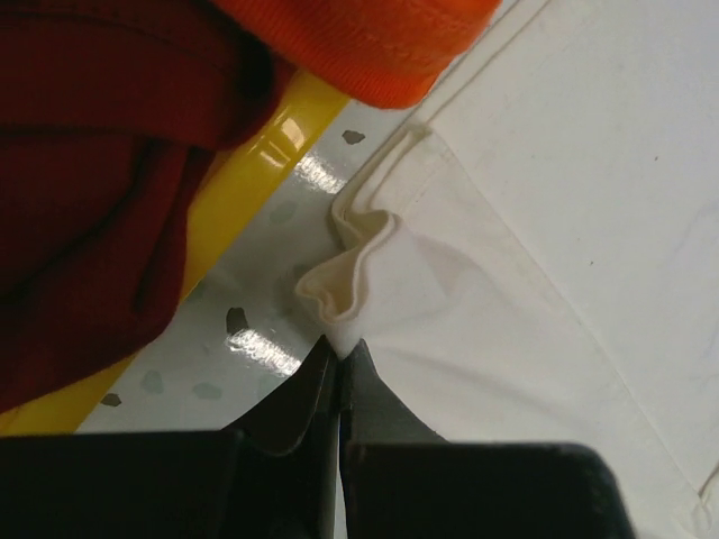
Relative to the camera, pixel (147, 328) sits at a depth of 8.4 centimetres.
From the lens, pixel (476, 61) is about 17.7 centimetres away.
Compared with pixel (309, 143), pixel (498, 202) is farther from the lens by 10.2 centimetres.
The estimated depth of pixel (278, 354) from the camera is 17.6 centimetres.
